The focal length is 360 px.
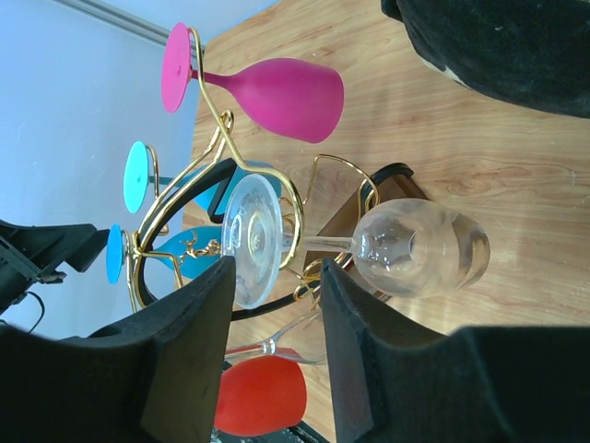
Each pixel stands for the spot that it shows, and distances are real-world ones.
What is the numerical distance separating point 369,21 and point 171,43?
1.037 ft

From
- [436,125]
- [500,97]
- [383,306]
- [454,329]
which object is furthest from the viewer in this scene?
[436,125]

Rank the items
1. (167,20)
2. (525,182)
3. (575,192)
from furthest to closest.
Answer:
(167,20)
(525,182)
(575,192)

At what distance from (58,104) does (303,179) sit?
585 mm

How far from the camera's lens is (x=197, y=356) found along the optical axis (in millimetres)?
87

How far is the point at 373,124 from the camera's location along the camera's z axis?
0.488 meters

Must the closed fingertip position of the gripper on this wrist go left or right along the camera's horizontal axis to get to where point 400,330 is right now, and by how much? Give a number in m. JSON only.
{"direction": "right", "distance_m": 0.029}

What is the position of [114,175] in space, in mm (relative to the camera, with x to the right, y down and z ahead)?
(-427, -104, 857)

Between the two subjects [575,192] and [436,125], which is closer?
[575,192]

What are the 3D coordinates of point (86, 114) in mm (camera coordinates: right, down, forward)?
(-467, -236, 805)

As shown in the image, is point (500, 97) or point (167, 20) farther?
point (167, 20)

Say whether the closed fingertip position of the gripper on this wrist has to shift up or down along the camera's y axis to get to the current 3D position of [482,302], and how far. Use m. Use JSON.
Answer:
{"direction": "down", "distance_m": 0.065}

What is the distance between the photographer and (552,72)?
200 mm

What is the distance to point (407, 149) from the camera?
0.446 metres

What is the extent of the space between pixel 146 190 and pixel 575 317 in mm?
410

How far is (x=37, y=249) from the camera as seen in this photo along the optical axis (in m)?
0.447

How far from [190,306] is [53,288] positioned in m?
0.881

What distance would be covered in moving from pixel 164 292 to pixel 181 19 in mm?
672

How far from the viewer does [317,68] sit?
1.221ft

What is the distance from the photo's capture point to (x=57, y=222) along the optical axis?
79.0 cm

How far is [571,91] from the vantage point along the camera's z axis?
0.214 m

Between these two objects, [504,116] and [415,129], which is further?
[415,129]

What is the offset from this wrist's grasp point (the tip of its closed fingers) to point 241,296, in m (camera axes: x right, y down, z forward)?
(-0.022, 0.023, 0.048)

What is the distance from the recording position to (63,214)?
79.5cm

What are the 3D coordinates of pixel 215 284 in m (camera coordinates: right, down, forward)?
(-0.024, 0.020, 0.110)

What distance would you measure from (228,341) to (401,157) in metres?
0.486

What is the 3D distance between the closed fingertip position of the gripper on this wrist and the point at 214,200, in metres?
0.164
